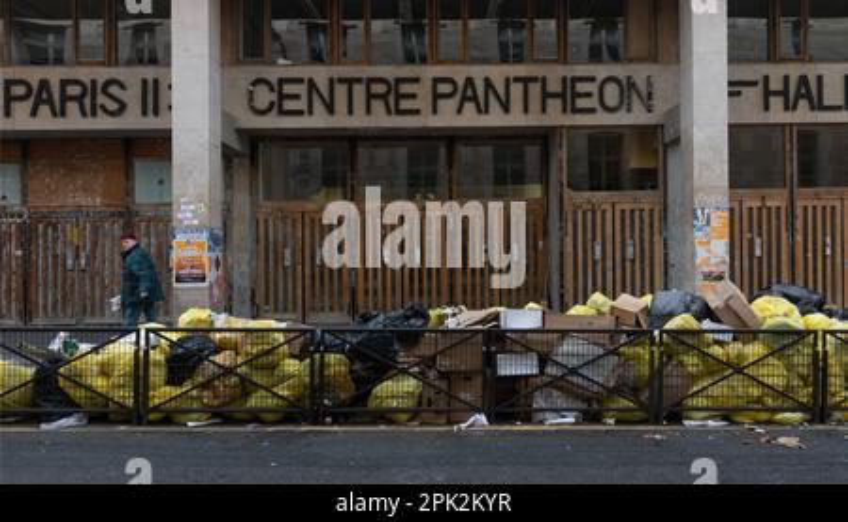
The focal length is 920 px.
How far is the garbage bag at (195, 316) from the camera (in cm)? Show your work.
Edge pixels: (177, 321), (213, 321)
Real span ≈ 36.8 cm
Span in the image = 213 − 177 = 36 px
Distance = focal length × real span / span in the image = 920 × 36.8 / 36 = 940.4 cm
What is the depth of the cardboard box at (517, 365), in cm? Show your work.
Edge pixels: (495, 364), (539, 363)
Real span ≈ 40.5 cm
Span in the image = √((539 − 495)² + (364 − 363)²) = 44 px
Distance = focal length × real span / span in the image = 920 × 40.5 / 44 = 846.8 cm
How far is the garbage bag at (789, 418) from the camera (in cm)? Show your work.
Edge pixels: (769, 418), (809, 418)
Real span ≈ 37.0 cm
Span in the image = 809 − 769 = 40 px
Distance = focal length × real span / span in the image = 920 × 37.0 / 40 = 851.0 cm
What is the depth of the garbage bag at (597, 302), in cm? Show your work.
Edge pixels: (589, 296), (610, 311)
Real span ≈ 28.4 cm
Span in the image = √((610 − 589)² + (311 − 296)²) = 26 px
Distance = focal length × real span / span in the image = 920 × 28.4 / 26 = 1004.9 cm
